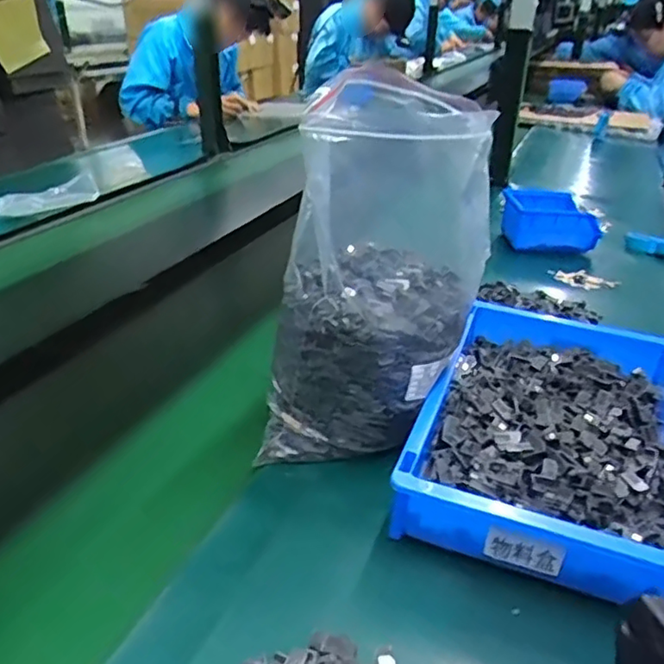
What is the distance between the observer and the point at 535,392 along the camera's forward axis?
551 mm

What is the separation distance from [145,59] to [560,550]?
2.09 metres

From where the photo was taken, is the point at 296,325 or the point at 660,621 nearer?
the point at 660,621

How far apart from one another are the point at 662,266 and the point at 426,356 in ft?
2.17

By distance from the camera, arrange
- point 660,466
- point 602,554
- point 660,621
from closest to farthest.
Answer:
point 660,621
point 602,554
point 660,466

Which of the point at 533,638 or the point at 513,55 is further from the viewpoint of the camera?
the point at 513,55

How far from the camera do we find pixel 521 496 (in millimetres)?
453

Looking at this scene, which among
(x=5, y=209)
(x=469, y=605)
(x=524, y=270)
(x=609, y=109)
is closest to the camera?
(x=469, y=605)

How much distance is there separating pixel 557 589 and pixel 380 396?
18.3 cm

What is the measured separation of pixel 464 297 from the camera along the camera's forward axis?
1.670ft

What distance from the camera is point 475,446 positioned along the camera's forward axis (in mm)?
495

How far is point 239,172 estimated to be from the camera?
147.3cm

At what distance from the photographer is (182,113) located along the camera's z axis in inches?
86.87

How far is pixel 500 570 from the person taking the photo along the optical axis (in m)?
0.44

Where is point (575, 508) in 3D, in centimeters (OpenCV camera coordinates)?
(17.7, 12.8, 44.8)

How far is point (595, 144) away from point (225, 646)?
1957 mm

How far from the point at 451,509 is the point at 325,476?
14.4 cm

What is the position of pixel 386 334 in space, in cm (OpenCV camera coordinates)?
(4.1, 0.2, 46.0)

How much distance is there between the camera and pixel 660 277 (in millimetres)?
923

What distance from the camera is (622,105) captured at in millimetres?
2399

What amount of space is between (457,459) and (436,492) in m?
0.07

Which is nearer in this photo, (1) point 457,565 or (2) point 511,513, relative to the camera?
(2) point 511,513

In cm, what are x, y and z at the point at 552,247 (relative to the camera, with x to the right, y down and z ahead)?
(36.0, -13.9, 100.8)
